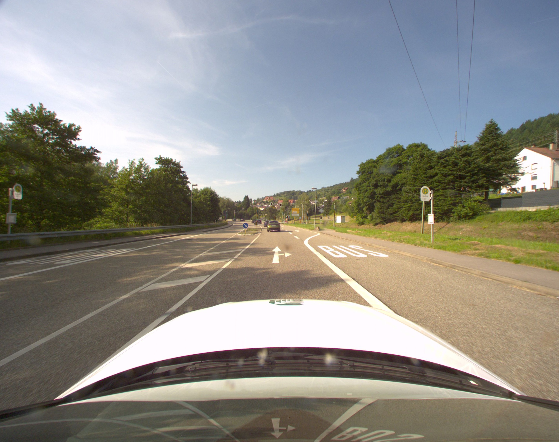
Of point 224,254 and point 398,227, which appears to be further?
point 398,227

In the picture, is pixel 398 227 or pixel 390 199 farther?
pixel 390 199

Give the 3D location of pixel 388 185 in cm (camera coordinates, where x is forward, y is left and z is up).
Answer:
(4615, -2324, 742)

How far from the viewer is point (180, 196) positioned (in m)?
34.9

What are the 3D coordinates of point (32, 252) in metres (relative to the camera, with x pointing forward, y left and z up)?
(10.26, 12.33, -1.59)

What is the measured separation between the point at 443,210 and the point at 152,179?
43733 mm

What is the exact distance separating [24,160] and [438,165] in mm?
50148

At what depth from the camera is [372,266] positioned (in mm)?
7053

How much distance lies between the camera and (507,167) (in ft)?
120

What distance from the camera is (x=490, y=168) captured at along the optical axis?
3458 cm

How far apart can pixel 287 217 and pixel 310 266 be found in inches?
2295

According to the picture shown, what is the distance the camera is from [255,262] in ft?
26.0

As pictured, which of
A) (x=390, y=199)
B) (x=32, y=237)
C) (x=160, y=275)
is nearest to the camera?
(x=160, y=275)

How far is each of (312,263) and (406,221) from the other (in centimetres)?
4445

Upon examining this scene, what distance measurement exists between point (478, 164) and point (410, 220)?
14873 mm

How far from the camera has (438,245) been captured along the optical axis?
1041 centimetres

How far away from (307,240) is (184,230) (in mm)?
19401

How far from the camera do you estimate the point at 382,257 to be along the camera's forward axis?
29.0 ft

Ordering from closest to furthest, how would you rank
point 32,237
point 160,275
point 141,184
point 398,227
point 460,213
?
point 160,275 < point 32,237 < point 141,184 < point 460,213 < point 398,227

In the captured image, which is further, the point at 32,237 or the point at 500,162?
the point at 500,162

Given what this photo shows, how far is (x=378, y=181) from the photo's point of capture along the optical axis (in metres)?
49.3

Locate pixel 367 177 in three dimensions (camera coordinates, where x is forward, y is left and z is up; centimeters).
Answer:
(5473, -2194, 1090)

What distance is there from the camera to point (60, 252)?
1094 centimetres
